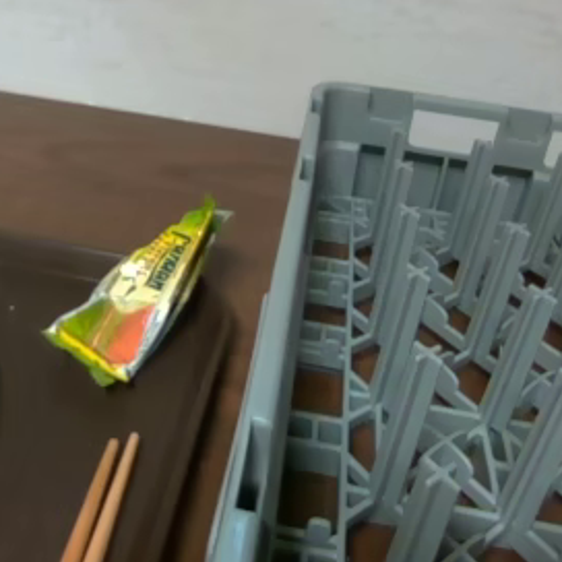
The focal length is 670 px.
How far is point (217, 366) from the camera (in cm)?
34.2
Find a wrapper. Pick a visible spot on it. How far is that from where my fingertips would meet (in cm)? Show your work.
Where the fingertips would meet: pixel (246, 458), depth ~ 9.5 cm
Wrapper: pixel (135, 292), depth ~ 37.1 cm
Forward = object depth - fingertip depth = 37.1 - 9.5 = 27.6 cm
Right of the fingertips ~ -6.2 cm
Down from the fingertips ~ 0.9 cm
Total distance = sqrt(forward**2 + right**2 + down**2) = sqrt(27.6**2 + (-6.2)**2 + 0.9**2) = 28.3 cm
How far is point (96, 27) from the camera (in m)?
0.60
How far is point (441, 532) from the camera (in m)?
0.20
